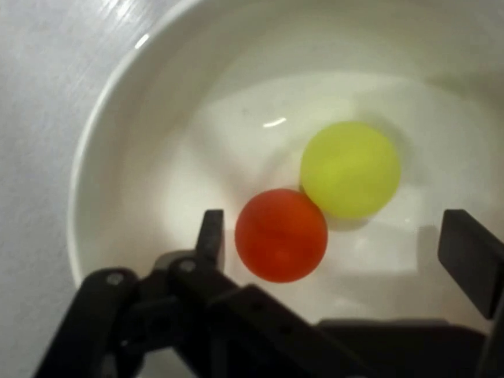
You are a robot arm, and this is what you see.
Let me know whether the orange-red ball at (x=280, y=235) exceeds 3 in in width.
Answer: nope
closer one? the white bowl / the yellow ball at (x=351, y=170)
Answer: I'd say the white bowl.
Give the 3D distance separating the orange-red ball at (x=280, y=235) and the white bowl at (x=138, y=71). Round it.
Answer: About 3 in.
